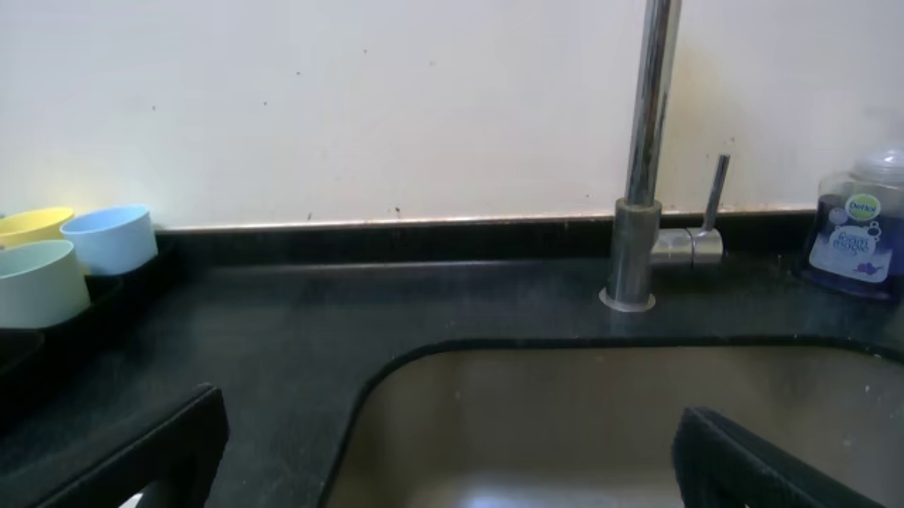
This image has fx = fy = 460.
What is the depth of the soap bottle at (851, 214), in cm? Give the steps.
Physical size ≈ 11.1 cm
Endpoints: (851, 170), (851, 294)
Size in pixels = 294 − 170 = 124 px
Depth = focal length × physical size / size in pixels = 460 × 11.1 / 124 = 41.2 cm
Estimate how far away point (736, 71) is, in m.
0.431
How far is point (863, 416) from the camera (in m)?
0.347
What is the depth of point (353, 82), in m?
0.445
